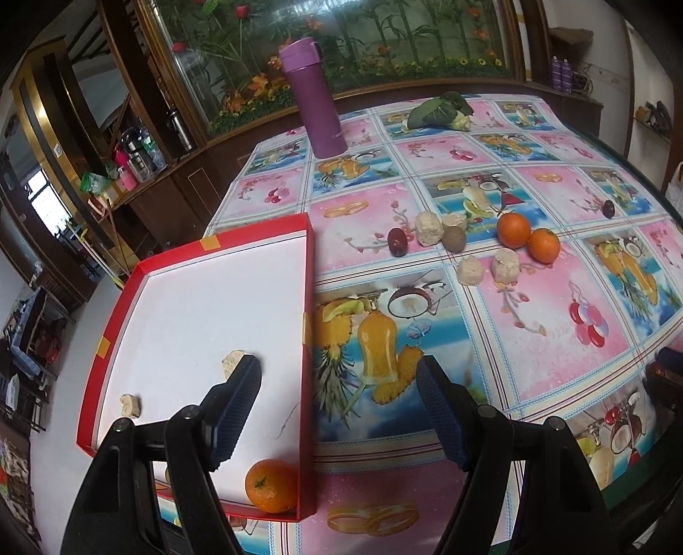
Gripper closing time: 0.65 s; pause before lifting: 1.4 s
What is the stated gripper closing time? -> 0.65 s
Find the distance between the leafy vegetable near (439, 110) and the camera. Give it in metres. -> 0.390
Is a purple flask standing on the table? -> Yes, a purple flask is standing on the table.
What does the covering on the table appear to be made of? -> The table covering appears to be made of printed plastic or vinyl.
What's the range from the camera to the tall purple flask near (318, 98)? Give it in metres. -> 0.349
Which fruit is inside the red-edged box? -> An orange.
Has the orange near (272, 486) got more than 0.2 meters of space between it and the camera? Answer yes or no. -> no
